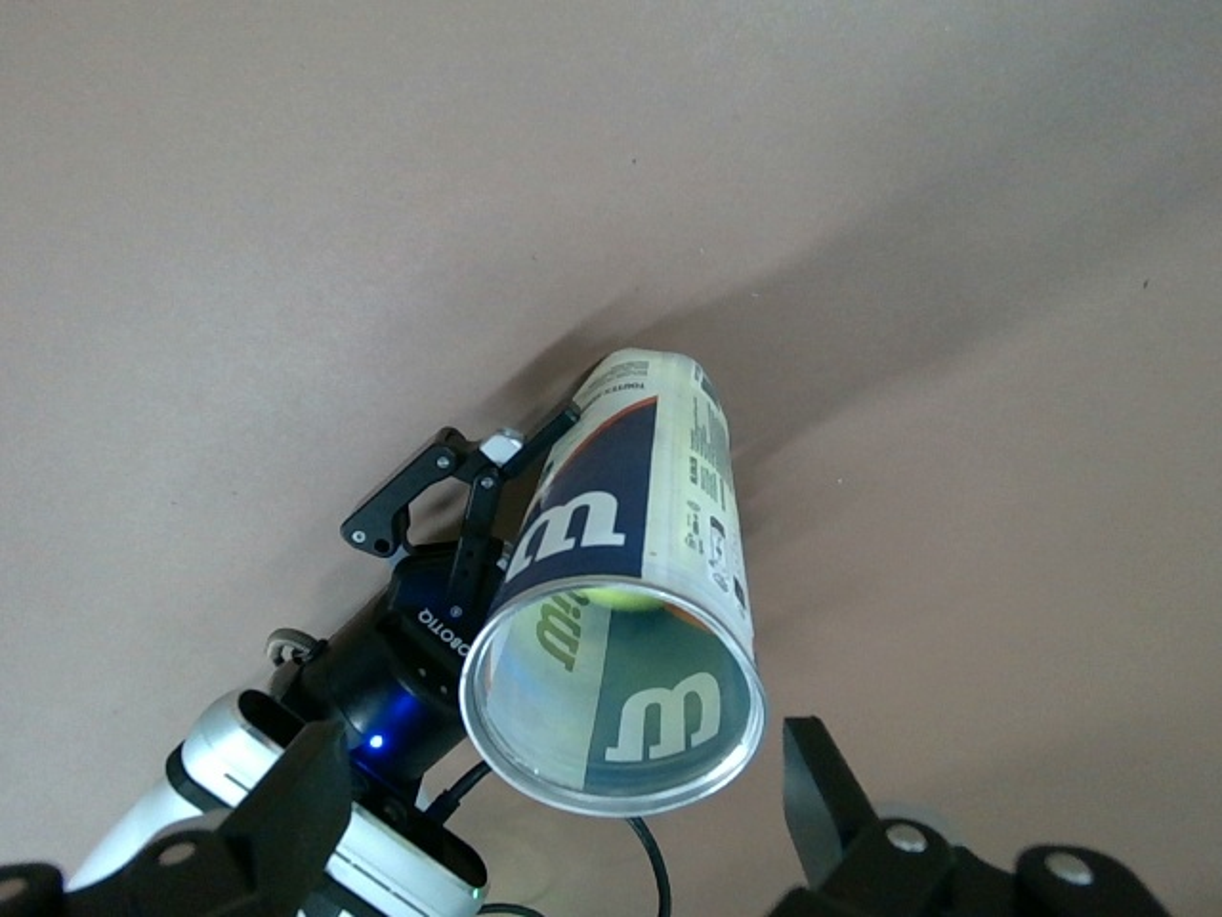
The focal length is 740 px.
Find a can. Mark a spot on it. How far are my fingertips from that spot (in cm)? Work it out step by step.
Where the fingertips would meet: at (566, 730), depth ≈ 16.4 cm
Can: at (613, 692), depth ≈ 24.0 cm
Forward = object depth - fingertip depth = 24.0 - 16.4 = 7.6 cm
Right of the fingertips ≈ 1.0 cm
Down from the fingertips ≈ 1.5 cm
Total distance = sqrt(forward^2 + right^2 + down^2) = sqrt(7.6^2 + 1.0^2 + 1.5^2) = 7.8 cm
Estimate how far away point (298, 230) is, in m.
0.34
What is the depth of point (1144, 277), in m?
0.32
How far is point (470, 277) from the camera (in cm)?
34.7
